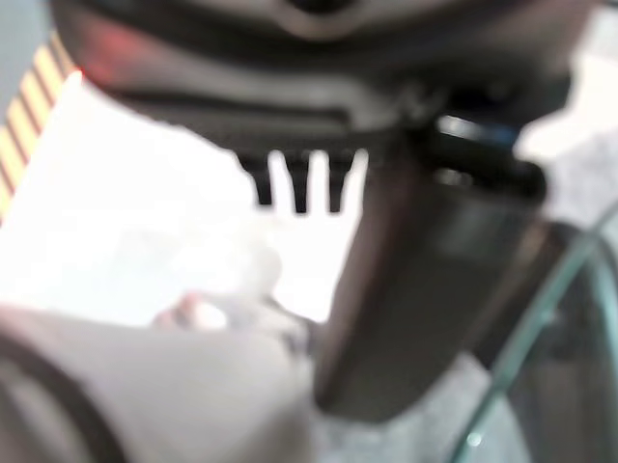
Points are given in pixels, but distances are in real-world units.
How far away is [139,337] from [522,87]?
10.6 cm

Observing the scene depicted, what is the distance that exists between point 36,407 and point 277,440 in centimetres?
6.3

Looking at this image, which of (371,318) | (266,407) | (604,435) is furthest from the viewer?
(604,435)

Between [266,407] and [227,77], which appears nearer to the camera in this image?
[227,77]

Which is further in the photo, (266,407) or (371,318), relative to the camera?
(266,407)

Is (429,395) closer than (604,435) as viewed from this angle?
Yes

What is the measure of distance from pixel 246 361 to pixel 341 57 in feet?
0.294

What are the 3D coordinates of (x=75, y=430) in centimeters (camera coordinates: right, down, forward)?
(-5.8, 4.4, 6.9)

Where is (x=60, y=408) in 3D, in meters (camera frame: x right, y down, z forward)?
(-0.063, 0.039, 0.069)

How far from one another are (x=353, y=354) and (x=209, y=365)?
0.146 ft

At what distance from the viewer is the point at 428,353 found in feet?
0.222

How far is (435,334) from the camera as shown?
0.208 ft

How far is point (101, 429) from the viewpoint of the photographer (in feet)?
0.227

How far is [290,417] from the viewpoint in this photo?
0.096 metres

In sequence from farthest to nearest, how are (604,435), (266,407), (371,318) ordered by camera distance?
(604,435), (266,407), (371,318)

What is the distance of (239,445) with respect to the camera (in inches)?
3.30

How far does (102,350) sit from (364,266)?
0.070 metres

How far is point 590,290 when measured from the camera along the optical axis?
221 mm

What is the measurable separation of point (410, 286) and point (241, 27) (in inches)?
1.95

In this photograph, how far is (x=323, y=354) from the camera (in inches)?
3.43

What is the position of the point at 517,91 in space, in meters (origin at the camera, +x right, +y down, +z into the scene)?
(0.029, -0.023, 0.043)

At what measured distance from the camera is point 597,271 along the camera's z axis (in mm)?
226

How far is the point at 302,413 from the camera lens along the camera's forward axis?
98mm
